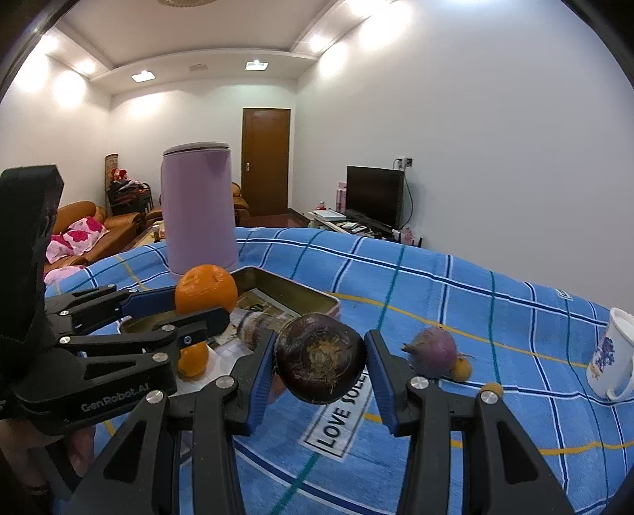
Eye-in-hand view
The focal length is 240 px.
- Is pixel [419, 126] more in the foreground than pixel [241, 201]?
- Yes.
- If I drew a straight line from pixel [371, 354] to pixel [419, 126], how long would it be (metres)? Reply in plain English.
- I get 1.86 m.
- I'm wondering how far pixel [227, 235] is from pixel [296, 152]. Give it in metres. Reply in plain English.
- ~4.07 m
